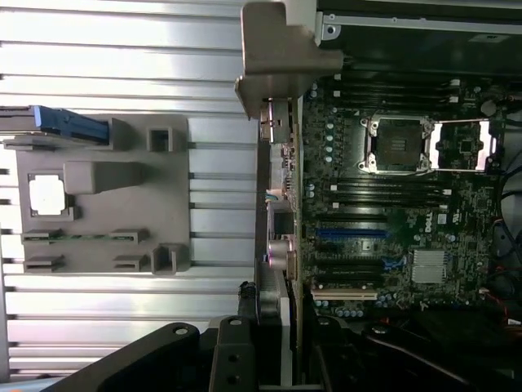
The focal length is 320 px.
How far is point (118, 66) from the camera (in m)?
0.407
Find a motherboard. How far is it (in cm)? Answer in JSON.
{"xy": [403, 149], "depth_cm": 41.0}
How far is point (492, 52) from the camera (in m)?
0.326
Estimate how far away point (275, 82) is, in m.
0.101
